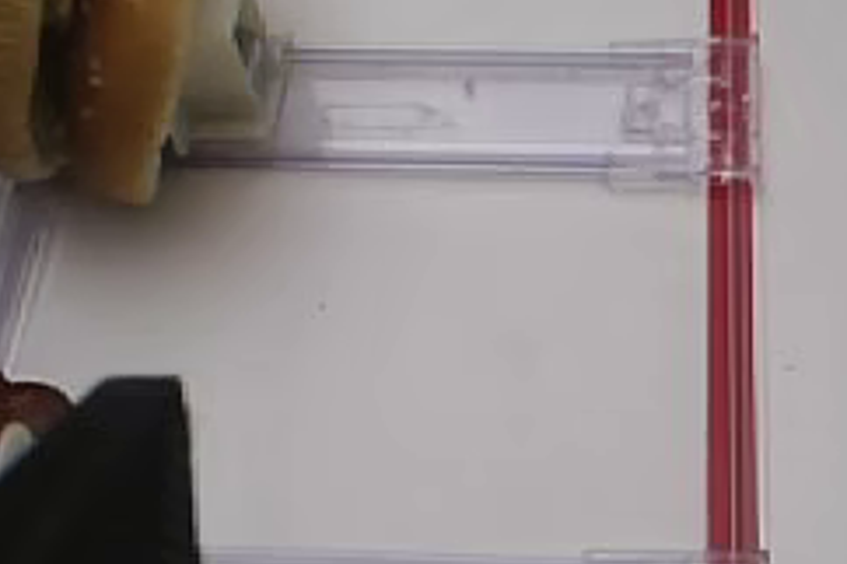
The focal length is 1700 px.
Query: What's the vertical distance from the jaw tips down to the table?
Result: 22.2 cm
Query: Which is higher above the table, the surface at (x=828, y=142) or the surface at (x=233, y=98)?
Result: The surface at (x=233, y=98)
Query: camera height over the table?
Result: 33.7 cm
